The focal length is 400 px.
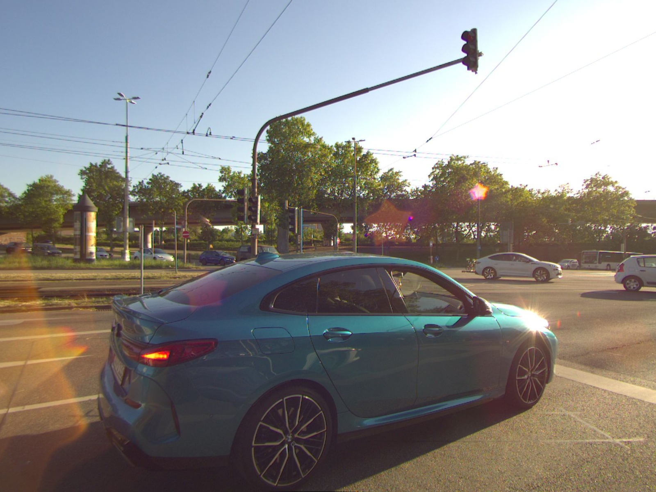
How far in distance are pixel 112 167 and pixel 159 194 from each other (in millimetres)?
8569

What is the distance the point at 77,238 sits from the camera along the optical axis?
29864 millimetres

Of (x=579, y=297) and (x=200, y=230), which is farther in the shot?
(x=200, y=230)

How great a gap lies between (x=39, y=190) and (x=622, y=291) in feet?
281

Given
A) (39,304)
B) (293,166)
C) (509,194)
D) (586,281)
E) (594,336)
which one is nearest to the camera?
(594,336)

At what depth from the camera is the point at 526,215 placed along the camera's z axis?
7226cm

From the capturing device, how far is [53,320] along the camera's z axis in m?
7.91

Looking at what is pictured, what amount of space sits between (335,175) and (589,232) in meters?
55.1

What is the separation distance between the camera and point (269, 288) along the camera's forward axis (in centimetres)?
261

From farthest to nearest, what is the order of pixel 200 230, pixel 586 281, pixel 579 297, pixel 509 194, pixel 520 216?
pixel 509 194 > pixel 520 216 > pixel 200 230 > pixel 586 281 > pixel 579 297

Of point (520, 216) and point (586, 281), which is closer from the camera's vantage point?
point (586, 281)

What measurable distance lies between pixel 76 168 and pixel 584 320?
7340 centimetres

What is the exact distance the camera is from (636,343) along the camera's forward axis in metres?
6.79

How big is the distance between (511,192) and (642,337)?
6983cm

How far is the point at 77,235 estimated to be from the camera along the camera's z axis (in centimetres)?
2979

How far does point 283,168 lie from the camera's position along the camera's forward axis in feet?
159

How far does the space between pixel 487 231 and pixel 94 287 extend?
63243 mm

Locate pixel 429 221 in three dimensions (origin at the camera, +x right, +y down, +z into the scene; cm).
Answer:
(1799, -419, 7235)

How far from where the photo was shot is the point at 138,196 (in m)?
73.0

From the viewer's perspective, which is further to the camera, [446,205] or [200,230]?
[446,205]

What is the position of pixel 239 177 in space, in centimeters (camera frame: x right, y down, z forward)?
(-1174, -867, 5324)

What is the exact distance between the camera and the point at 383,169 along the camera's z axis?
78.4 meters

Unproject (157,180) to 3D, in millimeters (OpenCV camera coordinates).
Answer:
(-31043, -11501, 72718)
